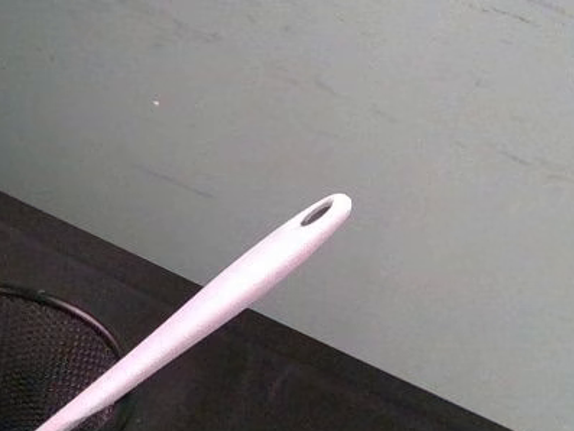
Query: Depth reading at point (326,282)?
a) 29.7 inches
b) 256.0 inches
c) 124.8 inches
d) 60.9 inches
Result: a
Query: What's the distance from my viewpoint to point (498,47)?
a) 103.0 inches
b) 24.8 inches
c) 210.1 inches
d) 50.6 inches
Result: b
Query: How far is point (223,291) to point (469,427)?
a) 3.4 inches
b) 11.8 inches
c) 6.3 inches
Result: b
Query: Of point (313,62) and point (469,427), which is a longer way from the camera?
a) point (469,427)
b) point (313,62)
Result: b
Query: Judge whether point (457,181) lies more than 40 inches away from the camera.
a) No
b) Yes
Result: a
